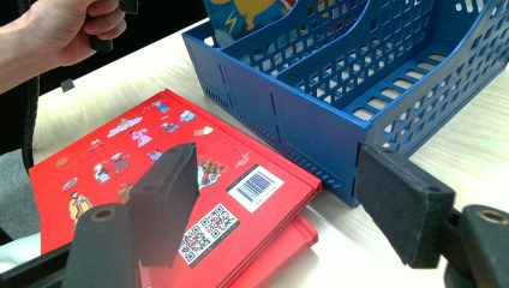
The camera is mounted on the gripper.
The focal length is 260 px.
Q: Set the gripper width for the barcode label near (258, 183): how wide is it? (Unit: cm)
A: 3.2 centimeters
